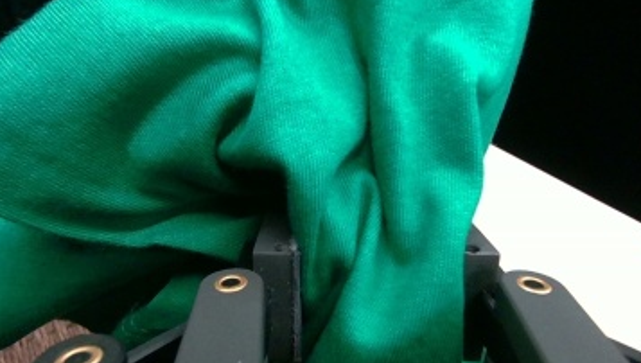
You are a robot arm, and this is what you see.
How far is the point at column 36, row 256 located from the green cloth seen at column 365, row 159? 7.6cm
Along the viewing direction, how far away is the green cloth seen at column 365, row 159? 7.6cm
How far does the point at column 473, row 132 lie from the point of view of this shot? 7.0cm
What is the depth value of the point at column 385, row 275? 7.2cm
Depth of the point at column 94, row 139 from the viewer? 7.0cm
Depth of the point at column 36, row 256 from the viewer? 8.6cm
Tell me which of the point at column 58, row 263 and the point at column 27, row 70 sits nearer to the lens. The point at column 27, row 70
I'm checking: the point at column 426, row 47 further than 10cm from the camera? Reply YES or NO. NO
